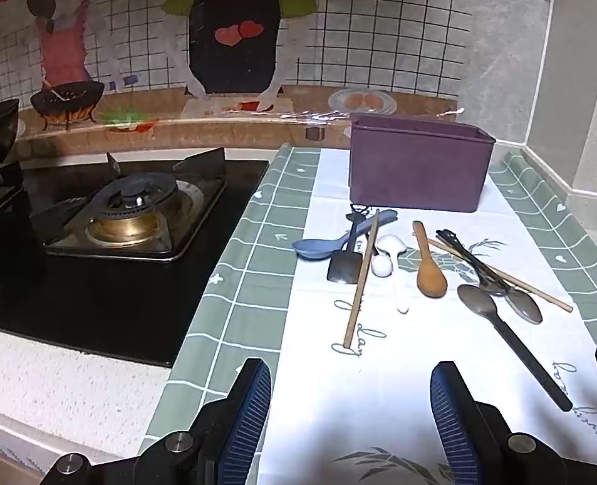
**Based on this photo, what's the distance between the surface at (49, 255) and the surface at (443, 390)?**
466 mm

**Give me the range from the camera to the surface at (235, 136).**
684 mm

**Give me the range from the camera to the surface at (485, 315).**
324 mm

**How far does the surface at (443, 390) lie from the point of view of this shot?**
99 mm

**I need to know: is the surface at (121, 421) nearer the camera than the surface at (49, 255) is?**
Yes

**i need the depth for the surface at (465, 228)**
464 mm

